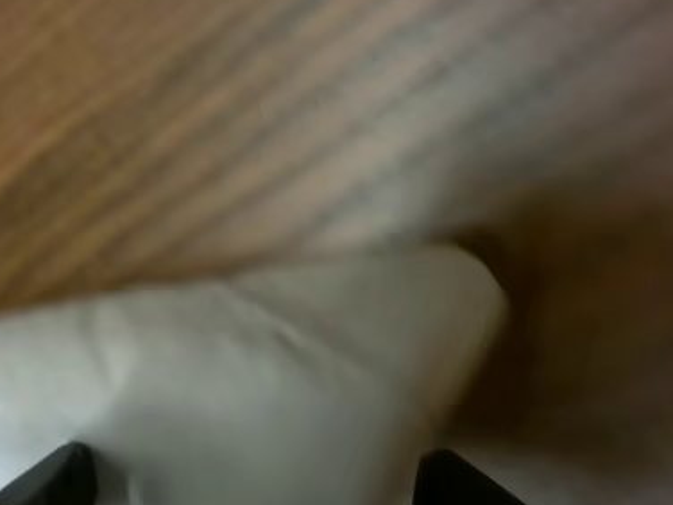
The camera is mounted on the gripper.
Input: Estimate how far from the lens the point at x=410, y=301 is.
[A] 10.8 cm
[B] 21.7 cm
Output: A
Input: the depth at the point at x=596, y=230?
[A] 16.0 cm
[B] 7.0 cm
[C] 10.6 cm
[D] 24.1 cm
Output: C
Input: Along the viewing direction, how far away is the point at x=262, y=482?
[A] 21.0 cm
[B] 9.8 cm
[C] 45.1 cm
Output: B
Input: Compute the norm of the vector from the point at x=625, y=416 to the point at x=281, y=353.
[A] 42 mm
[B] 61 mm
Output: B
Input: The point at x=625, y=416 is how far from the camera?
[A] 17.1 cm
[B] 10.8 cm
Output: B
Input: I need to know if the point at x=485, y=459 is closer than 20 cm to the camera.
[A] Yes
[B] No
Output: A
